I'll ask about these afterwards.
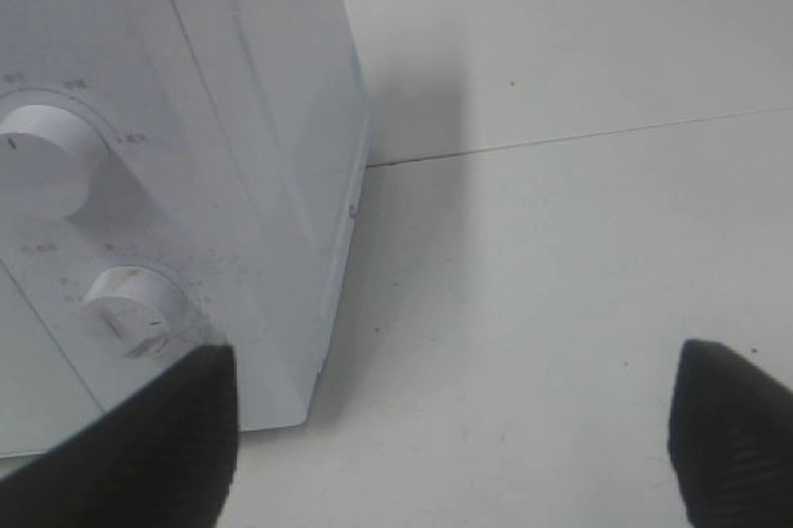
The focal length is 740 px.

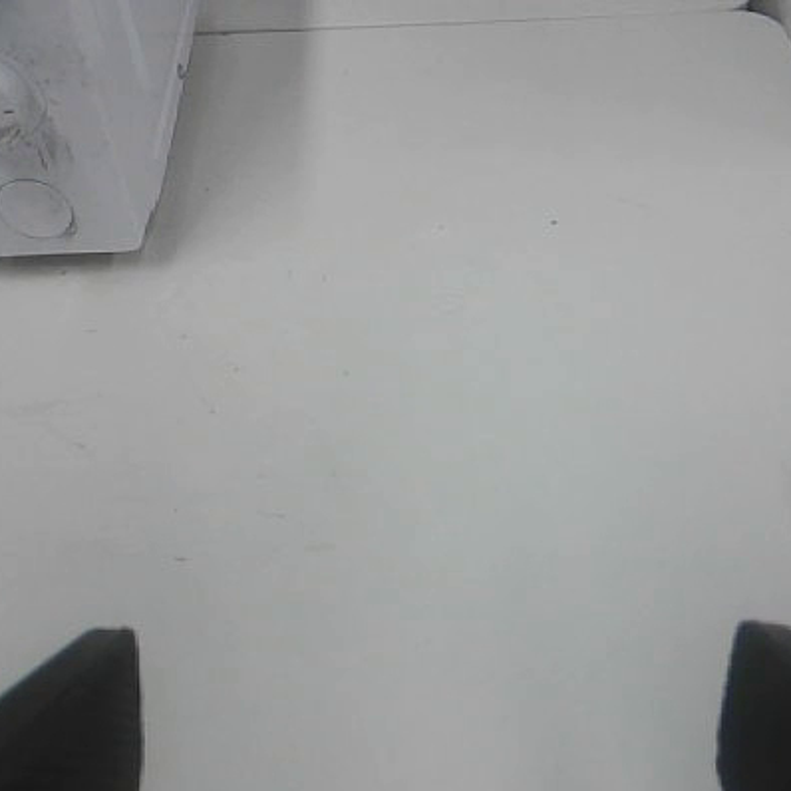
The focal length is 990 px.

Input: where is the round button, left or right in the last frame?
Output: Left.
